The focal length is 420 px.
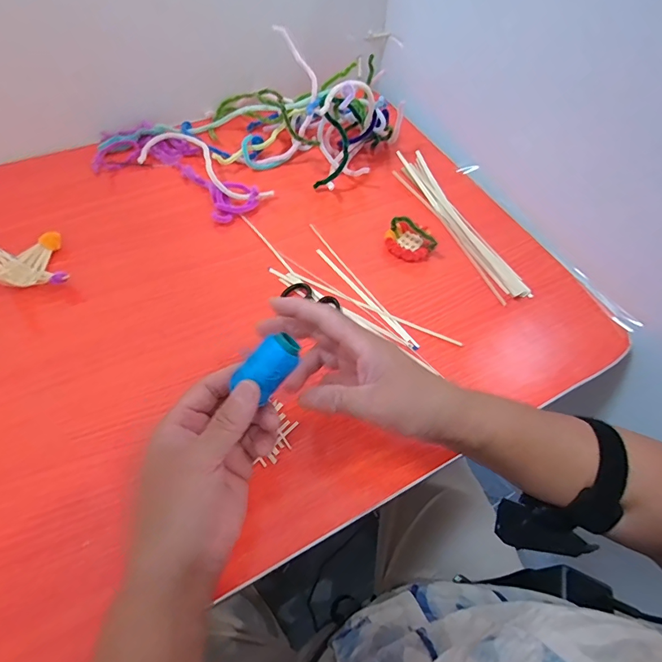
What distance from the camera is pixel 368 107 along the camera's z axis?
56.3cm

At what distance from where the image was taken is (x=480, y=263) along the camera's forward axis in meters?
0.513

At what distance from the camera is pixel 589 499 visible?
0.320 meters

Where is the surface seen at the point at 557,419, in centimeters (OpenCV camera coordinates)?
(17.5, 6.8, 32.8)

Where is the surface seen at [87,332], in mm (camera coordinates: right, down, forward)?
(-248, 2, 433)

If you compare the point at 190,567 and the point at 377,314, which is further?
the point at 377,314

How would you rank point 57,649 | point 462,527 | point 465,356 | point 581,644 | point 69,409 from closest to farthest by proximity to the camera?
point 581,644, point 57,649, point 69,409, point 465,356, point 462,527

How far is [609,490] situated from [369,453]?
0.184 meters

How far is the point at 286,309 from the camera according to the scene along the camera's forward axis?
31.7cm

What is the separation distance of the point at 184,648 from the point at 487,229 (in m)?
0.571

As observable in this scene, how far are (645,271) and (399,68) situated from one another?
51.1 cm

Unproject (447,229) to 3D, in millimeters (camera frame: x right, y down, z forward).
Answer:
(151, -131, 550)

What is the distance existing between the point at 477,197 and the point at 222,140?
1.269 ft

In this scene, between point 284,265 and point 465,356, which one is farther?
point 284,265

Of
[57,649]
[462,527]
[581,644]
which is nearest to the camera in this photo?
[581,644]

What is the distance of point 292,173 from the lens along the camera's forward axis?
23.45 inches

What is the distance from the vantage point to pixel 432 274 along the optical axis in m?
0.516

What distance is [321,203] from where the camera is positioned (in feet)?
1.863

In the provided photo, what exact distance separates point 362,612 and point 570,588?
0.189 metres

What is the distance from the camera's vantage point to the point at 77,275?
1.534ft

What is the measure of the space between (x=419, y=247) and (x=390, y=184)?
5.87 inches

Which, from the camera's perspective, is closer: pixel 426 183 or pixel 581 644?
pixel 581 644

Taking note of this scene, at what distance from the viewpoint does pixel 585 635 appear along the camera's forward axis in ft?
0.742
